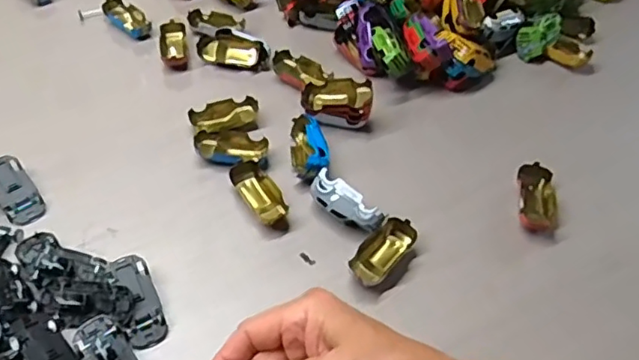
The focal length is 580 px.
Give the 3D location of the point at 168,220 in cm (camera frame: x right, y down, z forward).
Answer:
(-12.3, 3.3, 46.2)

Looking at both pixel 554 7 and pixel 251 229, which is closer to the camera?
pixel 251 229

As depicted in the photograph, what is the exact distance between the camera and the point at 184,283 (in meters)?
0.431

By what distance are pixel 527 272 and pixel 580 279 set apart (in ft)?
0.140

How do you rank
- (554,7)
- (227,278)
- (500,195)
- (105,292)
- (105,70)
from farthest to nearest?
(554,7), (105,70), (500,195), (227,278), (105,292)

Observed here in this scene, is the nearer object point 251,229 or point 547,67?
point 251,229

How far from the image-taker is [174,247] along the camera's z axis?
448mm

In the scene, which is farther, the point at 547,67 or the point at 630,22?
the point at 630,22

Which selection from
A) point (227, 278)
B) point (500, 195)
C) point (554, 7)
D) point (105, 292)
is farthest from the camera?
point (554, 7)

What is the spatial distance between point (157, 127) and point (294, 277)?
0.674 feet

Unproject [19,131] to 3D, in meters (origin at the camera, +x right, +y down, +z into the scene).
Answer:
(-0.277, -0.045, 0.512)

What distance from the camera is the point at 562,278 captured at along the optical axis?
0.464m

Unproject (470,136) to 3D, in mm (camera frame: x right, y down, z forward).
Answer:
(143, -42, 559)

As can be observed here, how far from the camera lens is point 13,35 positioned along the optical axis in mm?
598

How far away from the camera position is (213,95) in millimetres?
561

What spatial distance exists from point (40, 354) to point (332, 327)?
19.2cm

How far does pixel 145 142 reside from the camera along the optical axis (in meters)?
0.520

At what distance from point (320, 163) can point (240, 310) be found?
0.137 m

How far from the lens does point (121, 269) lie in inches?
16.02

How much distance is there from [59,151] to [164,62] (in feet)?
0.468

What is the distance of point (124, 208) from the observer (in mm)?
467

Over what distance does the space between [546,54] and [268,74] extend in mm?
298

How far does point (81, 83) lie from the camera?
0.564 metres
